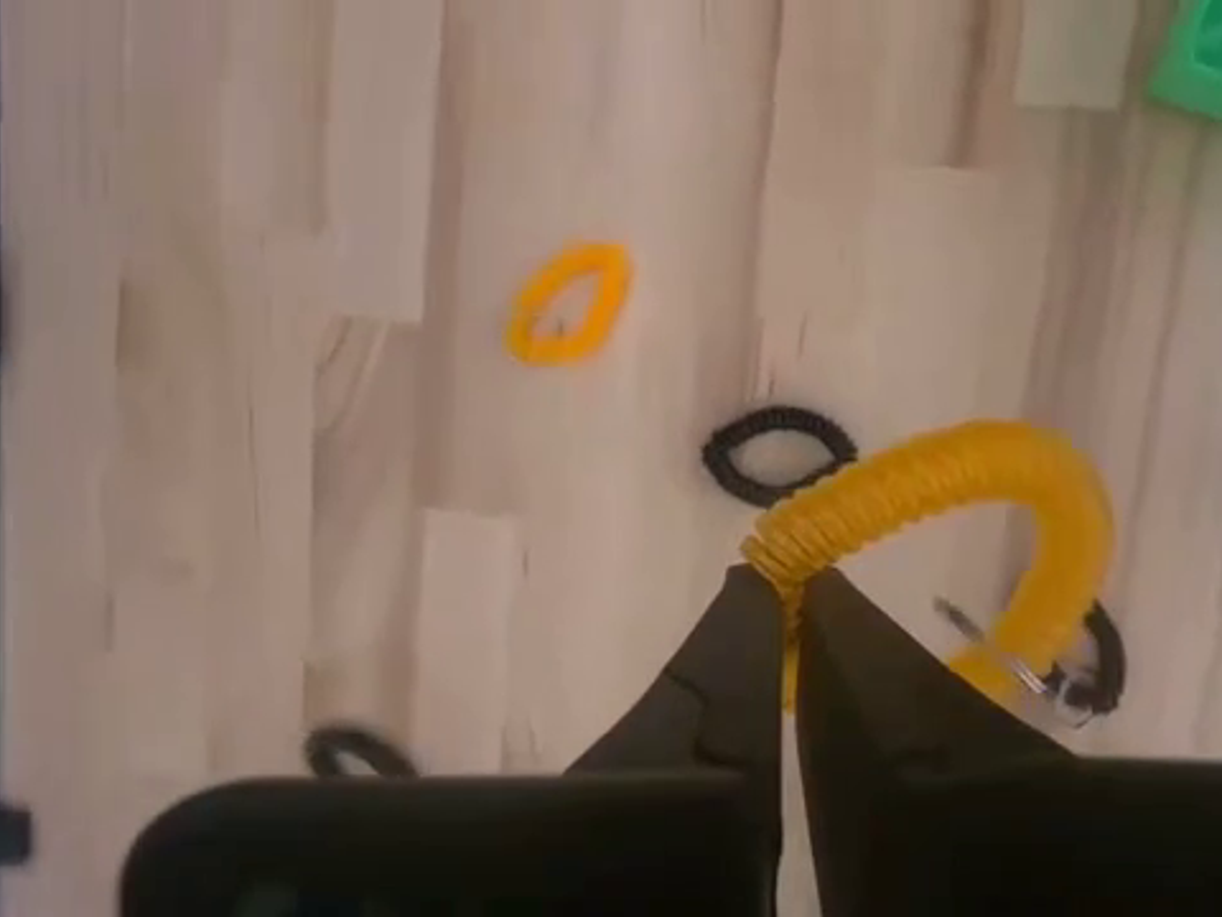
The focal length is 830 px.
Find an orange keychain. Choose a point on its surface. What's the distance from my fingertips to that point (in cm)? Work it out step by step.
Where the fingertips would meet: pixel (777, 603), depth ≈ 10.9 cm
Orange keychain: pixel (599, 258), depth ≈ 34.0 cm
Ahead = object depth - fingertip depth = 34.0 - 10.9 = 23.1 cm
Right of the fingertips ≈ -5.1 cm
Down from the fingertips ≈ -10.3 cm
Straight-line distance = sqrt(ahead^2 + right^2 + down^2) = sqrt(23.1^2 + (-5.1)^2 + (-10.3)^2) = 25.8 cm
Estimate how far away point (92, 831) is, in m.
0.386
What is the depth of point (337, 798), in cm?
3.4
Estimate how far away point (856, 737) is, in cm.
6.9
